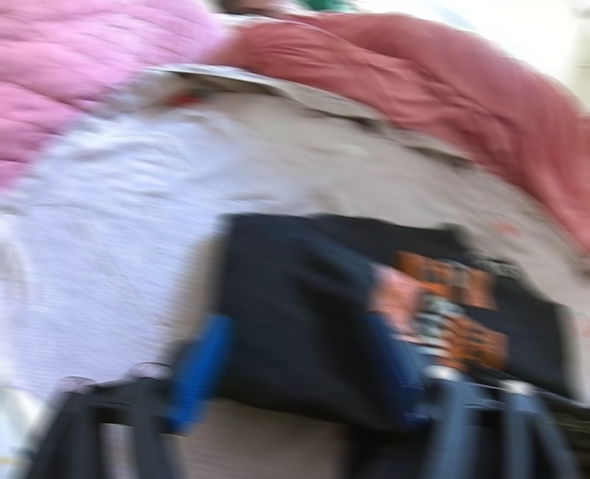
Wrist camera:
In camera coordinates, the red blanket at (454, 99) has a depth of 19 in.
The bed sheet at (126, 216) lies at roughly 8 in from the camera.
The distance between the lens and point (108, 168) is 9 in.
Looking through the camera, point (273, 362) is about 5 in away.
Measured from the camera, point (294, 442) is 5 in away.
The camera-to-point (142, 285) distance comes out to 6 in.
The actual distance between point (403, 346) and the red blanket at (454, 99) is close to 24 in.
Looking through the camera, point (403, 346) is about 3 in away.
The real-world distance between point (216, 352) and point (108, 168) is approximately 9 in.
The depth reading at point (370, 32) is 20 in.
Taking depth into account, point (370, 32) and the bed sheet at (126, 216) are 26 in apart.
